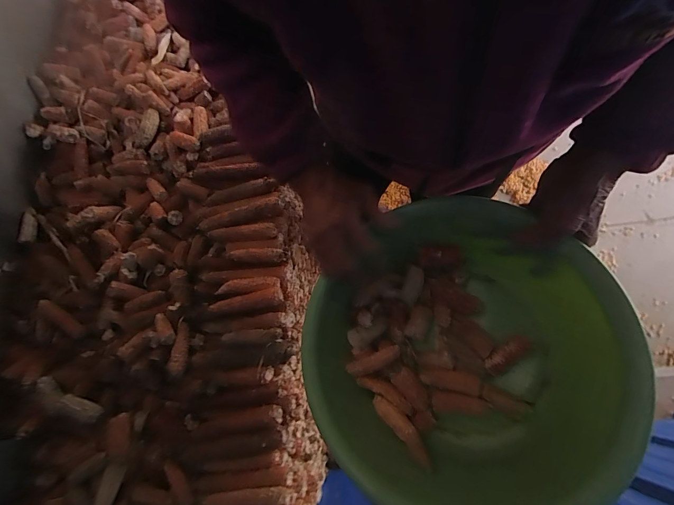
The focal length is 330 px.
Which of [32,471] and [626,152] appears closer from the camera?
[626,152]

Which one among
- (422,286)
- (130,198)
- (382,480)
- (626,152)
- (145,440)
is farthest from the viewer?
(130,198)

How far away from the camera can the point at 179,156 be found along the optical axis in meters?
0.706

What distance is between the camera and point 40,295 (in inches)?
24.86

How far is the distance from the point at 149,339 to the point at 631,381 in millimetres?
655

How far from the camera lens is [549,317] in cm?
41.4

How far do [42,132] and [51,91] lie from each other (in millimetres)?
118

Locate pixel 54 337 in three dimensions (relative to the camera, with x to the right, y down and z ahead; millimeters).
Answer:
(-500, 151, 580)

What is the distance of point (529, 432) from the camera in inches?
15.15

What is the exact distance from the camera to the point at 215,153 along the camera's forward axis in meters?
0.690

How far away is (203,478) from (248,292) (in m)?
0.296

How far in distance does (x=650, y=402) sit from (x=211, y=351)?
1.848 ft

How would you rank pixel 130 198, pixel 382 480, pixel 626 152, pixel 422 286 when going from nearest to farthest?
pixel 626 152 < pixel 382 480 < pixel 422 286 < pixel 130 198

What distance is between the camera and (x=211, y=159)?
692mm

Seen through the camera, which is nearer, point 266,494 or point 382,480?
point 382,480

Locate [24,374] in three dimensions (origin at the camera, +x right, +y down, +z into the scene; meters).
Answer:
(-0.520, 0.204, 0.545)

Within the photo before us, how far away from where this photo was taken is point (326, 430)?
0.404 metres

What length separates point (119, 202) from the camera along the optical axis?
68.5 cm

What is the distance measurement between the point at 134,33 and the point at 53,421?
0.904 metres

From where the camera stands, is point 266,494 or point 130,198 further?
point 130,198

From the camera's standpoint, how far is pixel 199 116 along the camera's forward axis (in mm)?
721

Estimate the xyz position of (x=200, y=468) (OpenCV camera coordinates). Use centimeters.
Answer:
(-21.7, 34.3, 52.0)

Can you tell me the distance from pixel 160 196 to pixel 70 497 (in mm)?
513
